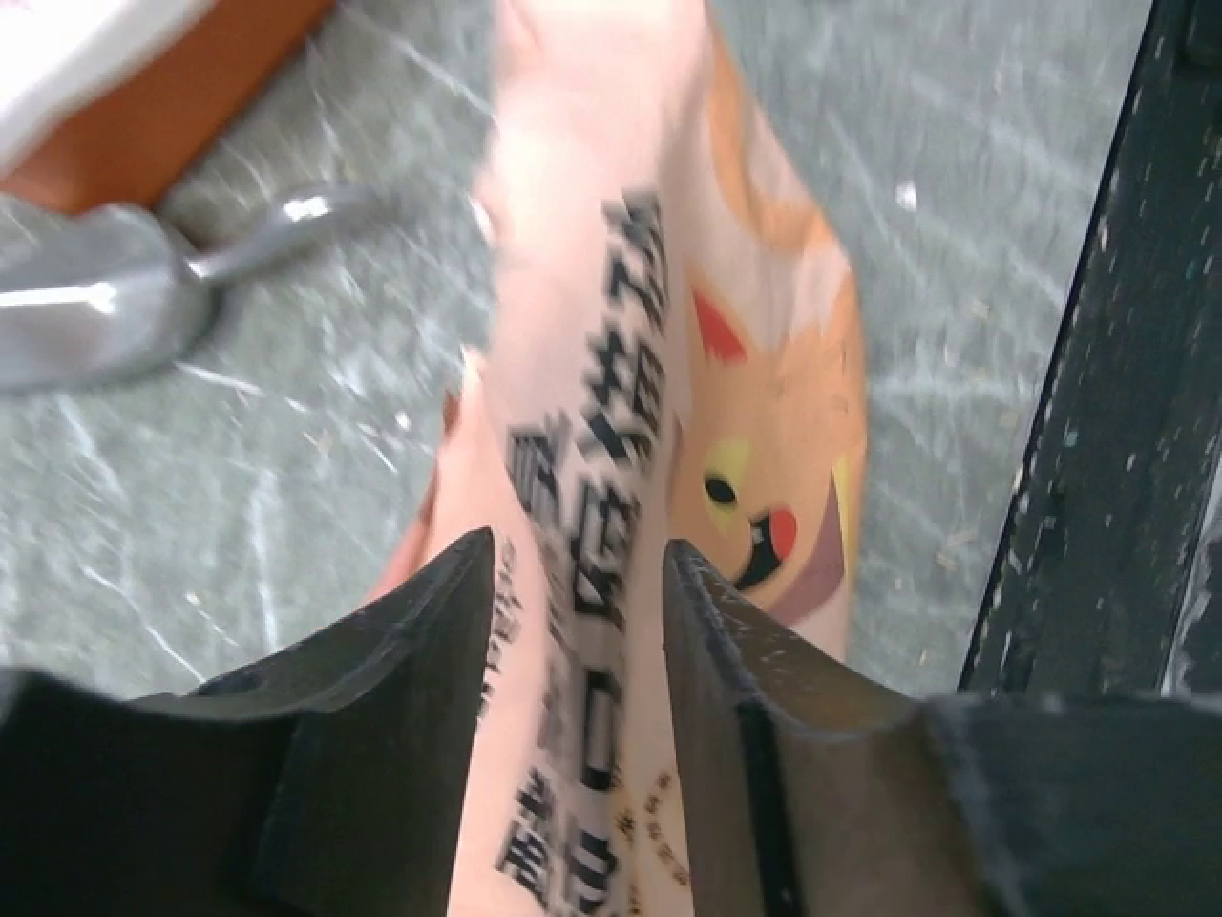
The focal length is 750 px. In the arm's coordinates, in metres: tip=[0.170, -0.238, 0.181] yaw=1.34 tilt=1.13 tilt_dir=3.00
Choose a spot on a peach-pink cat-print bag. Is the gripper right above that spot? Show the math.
Peach-pink cat-print bag: at (631, 287)
Spot straight below the gripper: (578, 552)
Error right in the image: about 0.011 m
Error up in the image: about 0.054 m
Image right, in the arm's axes = (cos(yaw), sin(yaw)) = (cos(1.34), sin(1.34)) = (0.229, 0.973)
Image up, in the arm's axes = (-sin(yaw), cos(yaw)) = (-0.973, 0.229)
Move = error right * image right + error up * image up = 0.011 * (0.229, 0.973) + 0.054 * (-0.973, 0.229) = (-0.050, 0.023) m
Target = tip + move = (0.170, -0.238) + (-0.050, 0.023) = (0.120, -0.215) m
Length of the move = sqrt((-0.050)^2 + 0.023^2) = 0.055 m
Lined up (within 0.02 m)? 0.055 >= 0.02, so no
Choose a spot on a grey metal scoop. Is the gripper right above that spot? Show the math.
Grey metal scoop: at (96, 316)
Spot straight below the gripper: (578, 552)
Error right in the image: about -0.292 m
Error up in the image: about 0.143 m
Image right, in the arm's axes = (cos(yaw), sin(yaw)) = (cos(1.34), sin(1.34)) = (0.229, 0.973)
Image up, in the arm's axes = (-sin(yaw), cos(yaw)) = (-0.973, 0.229)
Move = error right * image right + error up * image up = -0.292 * (0.229, 0.973) + 0.143 * (-0.973, 0.229) = (-0.206, -0.251) m
Target = tip + move = (0.170, -0.238) + (-0.206, -0.251) = (-0.036, -0.489) m
Length of the move = sqrt((-0.206)^2 + (-0.251)^2) = 0.325 m
Lined up (within 0.02 m)? 0.325 >= 0.02, so no
